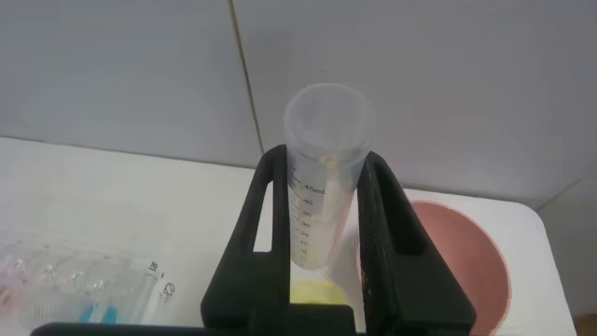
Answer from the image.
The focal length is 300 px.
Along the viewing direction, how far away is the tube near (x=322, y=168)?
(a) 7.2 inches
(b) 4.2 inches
b
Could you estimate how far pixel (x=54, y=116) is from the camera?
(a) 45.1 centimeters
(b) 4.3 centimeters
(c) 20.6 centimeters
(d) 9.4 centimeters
a
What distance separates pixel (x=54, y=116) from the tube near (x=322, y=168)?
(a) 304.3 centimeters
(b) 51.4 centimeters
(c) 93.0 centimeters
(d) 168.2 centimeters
b
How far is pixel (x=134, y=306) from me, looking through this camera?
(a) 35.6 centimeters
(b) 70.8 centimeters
a
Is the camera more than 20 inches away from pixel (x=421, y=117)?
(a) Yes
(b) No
b
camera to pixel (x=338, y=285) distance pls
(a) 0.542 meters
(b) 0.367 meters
b
